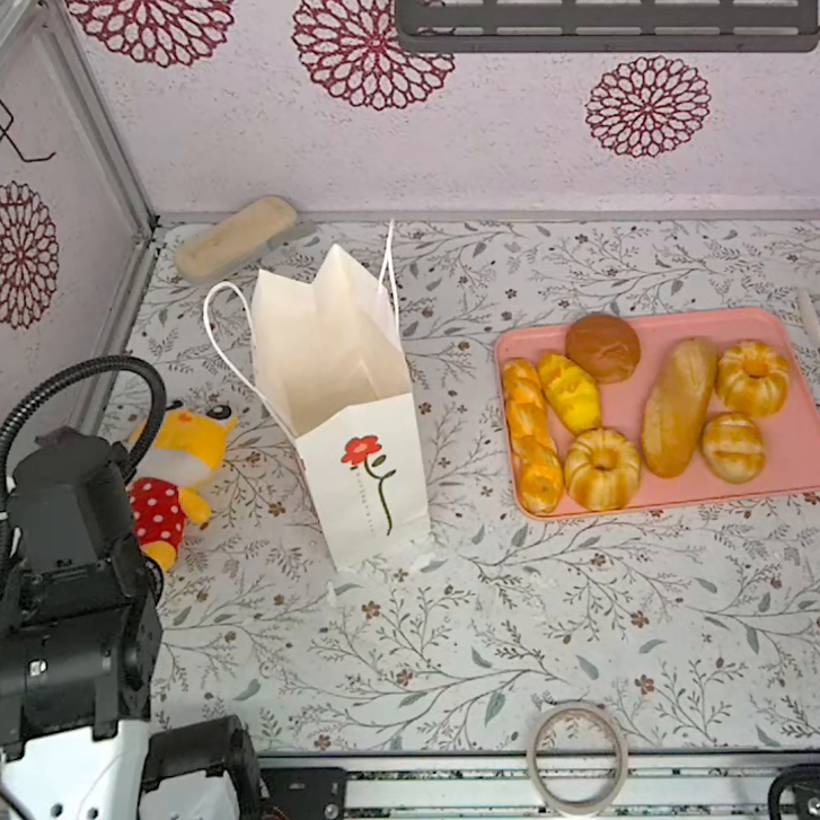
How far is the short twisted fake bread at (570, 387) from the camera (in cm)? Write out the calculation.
Edges: (547, 352), (594, 422)
True size ≈ 10.3 cm
Size in pixels = √((594 - 547)² + (422 - 352)²) = 84 px
Focal length ≈ 840 px
Depth = focal length × true size / size in pixels = 840 × 10.3 / 84 = 103.0 cm
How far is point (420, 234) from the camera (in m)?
1.223
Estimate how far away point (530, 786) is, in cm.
76.7
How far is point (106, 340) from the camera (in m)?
1.164
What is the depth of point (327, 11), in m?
1.028
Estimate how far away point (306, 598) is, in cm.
89.0
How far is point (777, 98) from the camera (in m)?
1.141
